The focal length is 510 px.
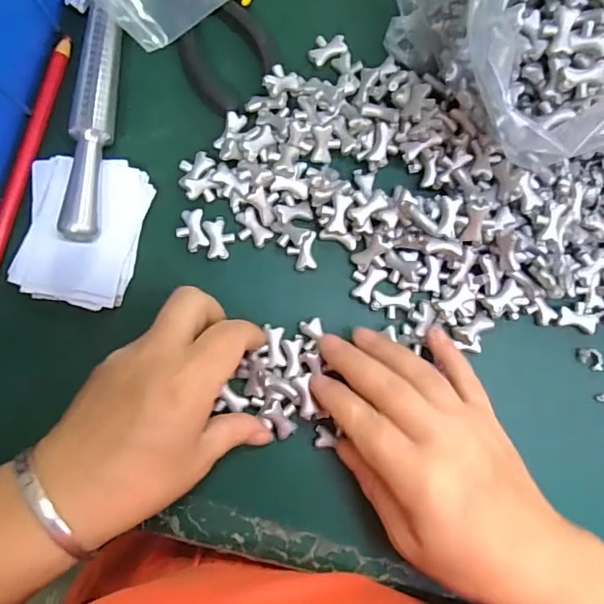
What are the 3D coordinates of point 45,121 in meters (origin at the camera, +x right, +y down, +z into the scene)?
(-0.153, -0.107, 0.302)

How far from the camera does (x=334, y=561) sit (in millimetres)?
286

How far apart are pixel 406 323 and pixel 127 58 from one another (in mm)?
233

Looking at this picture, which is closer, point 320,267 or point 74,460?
point 74,460

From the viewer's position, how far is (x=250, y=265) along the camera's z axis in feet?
0.994

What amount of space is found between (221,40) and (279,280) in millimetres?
154

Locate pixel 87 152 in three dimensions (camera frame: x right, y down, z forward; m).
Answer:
(-0.121, -0.084, 0.286)

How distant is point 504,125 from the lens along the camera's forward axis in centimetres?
28.4

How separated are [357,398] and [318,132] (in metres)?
0.156

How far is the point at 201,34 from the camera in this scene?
1.018ft

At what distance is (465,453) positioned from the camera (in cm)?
23.9

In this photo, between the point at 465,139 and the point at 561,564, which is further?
the point at 465,139

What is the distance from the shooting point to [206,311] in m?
0.263

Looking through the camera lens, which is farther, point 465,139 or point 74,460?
point 465,139

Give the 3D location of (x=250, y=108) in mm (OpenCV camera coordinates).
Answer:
(-31, -117, 306)

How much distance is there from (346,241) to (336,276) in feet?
0.071

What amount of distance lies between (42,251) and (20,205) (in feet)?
0.102

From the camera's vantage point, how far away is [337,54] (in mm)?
317

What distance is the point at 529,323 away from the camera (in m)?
0.309

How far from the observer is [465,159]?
0.300 m

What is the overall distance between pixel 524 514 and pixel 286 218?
0.641 ft
